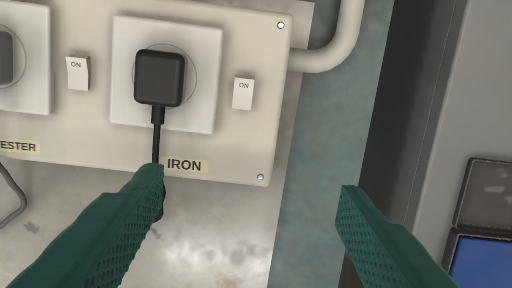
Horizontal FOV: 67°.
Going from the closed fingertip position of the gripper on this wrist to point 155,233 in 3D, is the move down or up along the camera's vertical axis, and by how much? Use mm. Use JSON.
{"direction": "down", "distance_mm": 62}

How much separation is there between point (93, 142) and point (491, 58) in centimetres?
35.4

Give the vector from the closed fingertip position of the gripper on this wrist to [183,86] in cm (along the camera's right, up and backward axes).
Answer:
(-5.1, 7.0, -8.0)

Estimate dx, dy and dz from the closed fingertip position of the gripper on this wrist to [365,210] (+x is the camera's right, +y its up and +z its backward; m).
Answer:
(0.051, -0.002, 0.033)

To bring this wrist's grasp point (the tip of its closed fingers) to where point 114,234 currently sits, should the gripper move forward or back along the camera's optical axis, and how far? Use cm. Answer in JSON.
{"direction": "back", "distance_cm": 8.0}

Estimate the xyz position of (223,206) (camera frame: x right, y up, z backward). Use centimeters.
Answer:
(-3.2, -6.2, -38.4)

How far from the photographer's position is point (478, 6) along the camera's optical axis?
0.34m

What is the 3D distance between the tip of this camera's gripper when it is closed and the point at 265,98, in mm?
129

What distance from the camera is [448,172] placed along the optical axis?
0.37 metres

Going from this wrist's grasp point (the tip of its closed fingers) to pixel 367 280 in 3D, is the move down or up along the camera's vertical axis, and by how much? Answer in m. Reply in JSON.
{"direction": "down", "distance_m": 0.027}

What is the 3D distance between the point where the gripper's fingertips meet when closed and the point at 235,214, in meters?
0.19

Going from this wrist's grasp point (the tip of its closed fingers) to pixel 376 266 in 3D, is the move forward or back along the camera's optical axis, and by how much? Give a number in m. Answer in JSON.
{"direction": "back", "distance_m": 0.060}

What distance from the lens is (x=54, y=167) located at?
14.61 inches

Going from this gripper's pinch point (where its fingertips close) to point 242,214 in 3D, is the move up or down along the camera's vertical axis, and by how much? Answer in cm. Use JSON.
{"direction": "down", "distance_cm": 4.3}

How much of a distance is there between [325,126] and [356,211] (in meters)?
0.20

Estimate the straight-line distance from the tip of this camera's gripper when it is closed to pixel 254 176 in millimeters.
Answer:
127

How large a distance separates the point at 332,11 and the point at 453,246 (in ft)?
0.82

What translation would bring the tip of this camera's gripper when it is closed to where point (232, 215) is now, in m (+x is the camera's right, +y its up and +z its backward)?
(-0.021, -0.044, -0.180)

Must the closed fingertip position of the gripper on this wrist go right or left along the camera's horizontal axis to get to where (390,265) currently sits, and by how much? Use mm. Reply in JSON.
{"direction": "right", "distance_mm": 49}

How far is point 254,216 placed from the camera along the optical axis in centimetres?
38.7
